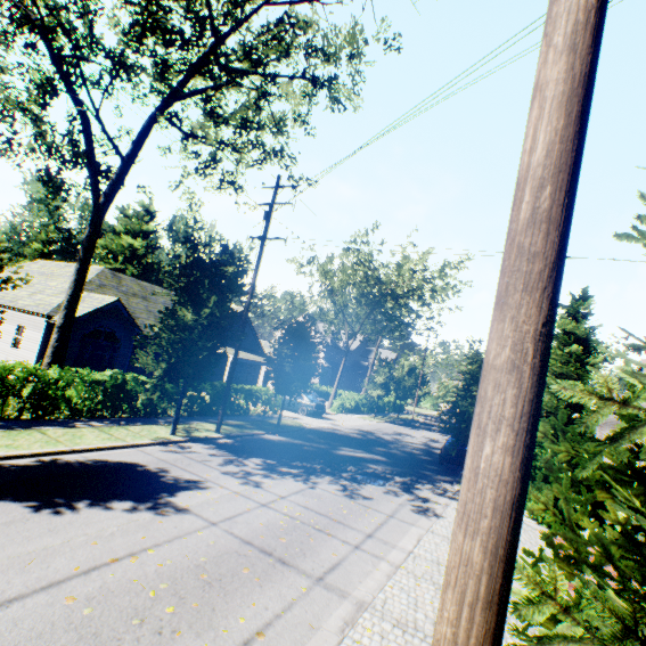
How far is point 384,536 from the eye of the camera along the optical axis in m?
8.87

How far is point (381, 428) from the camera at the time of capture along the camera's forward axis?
95.6 feet

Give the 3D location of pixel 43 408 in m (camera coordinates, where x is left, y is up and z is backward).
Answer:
(9.38, -2.93, -12.58)

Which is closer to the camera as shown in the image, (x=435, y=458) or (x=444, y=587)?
(x=444, y=587)

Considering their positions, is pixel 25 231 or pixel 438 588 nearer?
pixel 438 588

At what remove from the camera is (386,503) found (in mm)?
11384

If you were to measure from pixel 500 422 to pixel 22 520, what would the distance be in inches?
342

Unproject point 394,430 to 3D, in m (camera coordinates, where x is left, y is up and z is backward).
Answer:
(-6.14, -9.20, -30.35)

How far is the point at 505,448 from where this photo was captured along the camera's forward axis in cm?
118

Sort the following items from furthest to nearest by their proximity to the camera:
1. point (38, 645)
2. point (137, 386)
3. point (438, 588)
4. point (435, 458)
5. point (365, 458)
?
point (435, 458) → point (365, 458) → point (137, 386) → point (438, 588) → point (38, 645)

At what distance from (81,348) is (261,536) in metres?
20.0

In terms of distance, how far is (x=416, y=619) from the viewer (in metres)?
5.80

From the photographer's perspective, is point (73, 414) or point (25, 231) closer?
point (73, 414)

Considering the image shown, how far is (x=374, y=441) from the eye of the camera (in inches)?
886

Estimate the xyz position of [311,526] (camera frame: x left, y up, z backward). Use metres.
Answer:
(0.27, -4.94, -8.58)

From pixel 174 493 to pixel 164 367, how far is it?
5654 millimetres

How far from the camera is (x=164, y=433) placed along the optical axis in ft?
46.0

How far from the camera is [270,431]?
18601mm

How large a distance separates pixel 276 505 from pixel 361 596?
3830mm

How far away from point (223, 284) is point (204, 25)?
10.5m

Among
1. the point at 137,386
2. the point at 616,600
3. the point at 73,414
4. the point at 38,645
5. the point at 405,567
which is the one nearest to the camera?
the point at 616,600

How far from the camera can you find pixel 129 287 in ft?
96.9

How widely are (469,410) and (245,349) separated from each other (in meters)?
24.4
